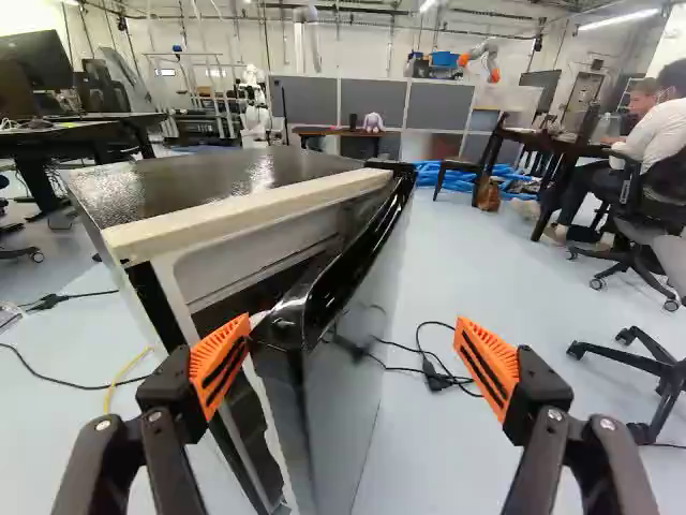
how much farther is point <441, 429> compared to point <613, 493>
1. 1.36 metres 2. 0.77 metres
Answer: 2. 0.77 metres
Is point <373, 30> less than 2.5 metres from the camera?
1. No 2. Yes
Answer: 1. No
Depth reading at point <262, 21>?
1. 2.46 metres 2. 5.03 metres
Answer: 2. 5.03 metres
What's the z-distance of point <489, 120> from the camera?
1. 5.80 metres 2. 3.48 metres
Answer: 2. 3.48 metres
